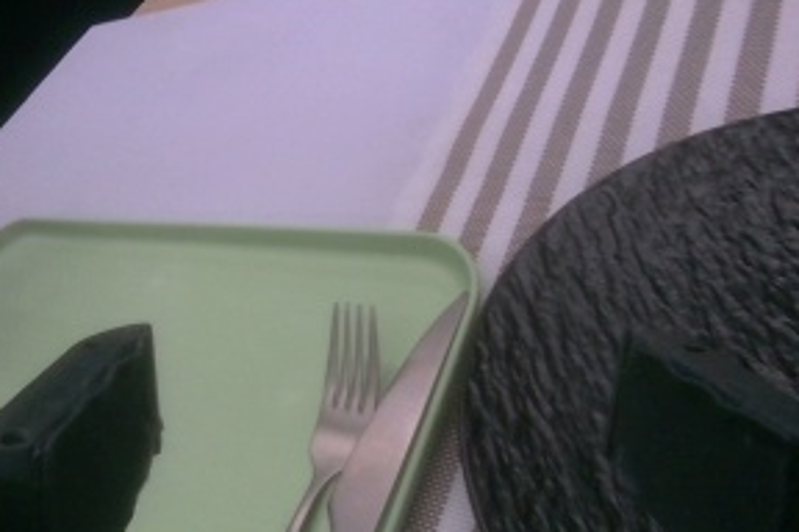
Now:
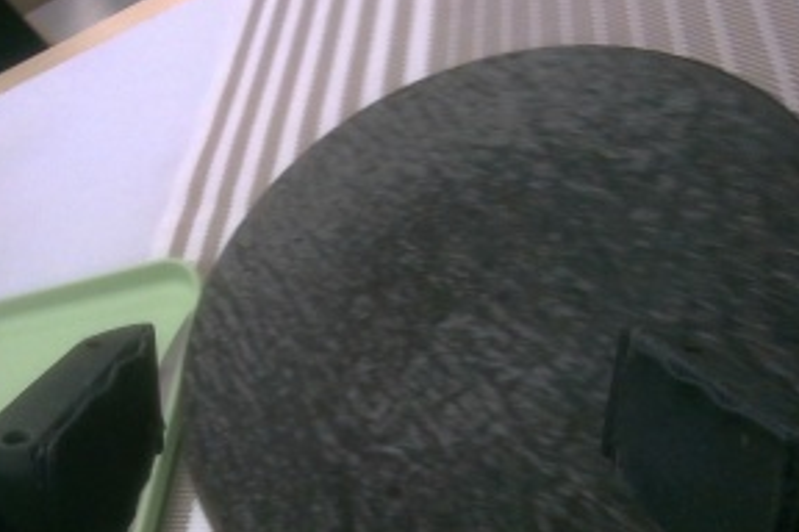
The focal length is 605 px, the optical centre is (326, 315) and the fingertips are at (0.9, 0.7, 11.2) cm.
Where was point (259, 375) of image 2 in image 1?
[559, 409]
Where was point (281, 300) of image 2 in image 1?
[591, 325]
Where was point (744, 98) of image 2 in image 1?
out of view
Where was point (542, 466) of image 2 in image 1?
out of view
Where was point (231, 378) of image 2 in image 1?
[525, 403]
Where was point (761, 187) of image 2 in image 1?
out of view
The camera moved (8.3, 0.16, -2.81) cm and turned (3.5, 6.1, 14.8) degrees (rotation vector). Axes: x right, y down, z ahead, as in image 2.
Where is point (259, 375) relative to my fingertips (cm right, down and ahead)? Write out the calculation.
Match in image 1: (559, 409)
Lens distortion: small
With the camera's turn undone = (559, 409) rotated by (-3.5, -6.1, -14.8) degrees = (510, 390)
Disparity in x = 510 − 259 = 251 px
Pixels from centre = 510 − 326 = 184 px
Depth = (focal length × move right − pixels from centre × move ahead) ÷ disparity = (605 × 8.3 − 184 × (-2.81)) ÷ 251 = (5021.5 − (-517.04)) ÷ 251 = 5538.54 ÷ 251 = 22.1 cm
Right of the camera = (x − centre x) × depth ÷ focal length = (259 − 326) × 22.1 ÷ 605 = -2.4 cm
Down from the camera = (y − centre y) × depth ÷ focal length = (375 − 315) × 22.1 ÷ 605 = 2.2 cm
From the fingertips = (right, down, depth) − fingertips = (-2.4, 2.2, 22.1) − (0.9, 0.7, 11.2) = (-3.3, 1.5, 10.9) cm
Between the fingers? no
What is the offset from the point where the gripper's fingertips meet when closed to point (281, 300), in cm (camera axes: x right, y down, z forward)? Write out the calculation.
Match in image 1: (591, 325)
Lens distortion: small
With the camera's turn undone = (591, 325) rotated by (-3.5, -6.1, -14.8) degrees = (517, 303)
Disparity in x = 517 − 281 = 236 px
Pixels from centre = 517 − 326 = 191 px
Depth = (focal length × move right − pixels from centre × move ahead) ÷ disparity = (605 × 8.3 − 191 × (-2.81)) ÷ 236 = (5021.5 − (-536.71)) ÷ 236 = 5558.21 ÷ 236 = 23.6 cm
Right of the camera = (x − centre x) × depth ÷ focal length = (281 − 326) × 23.6 ÷ 605 = -1.8 cm
Down from the camera = (y − centre y) × depth ÷ focal length = (300 − 315) × 23.6 ÷ 605 = -0.6 cm
From the fingertips = (right, down, depth) − fingertips = (-1.8, -0.6, 23.6) − (0.9, 0.7, 11.2) = (-2.7, -1.3, 12.4) cm
Between the fingers? no
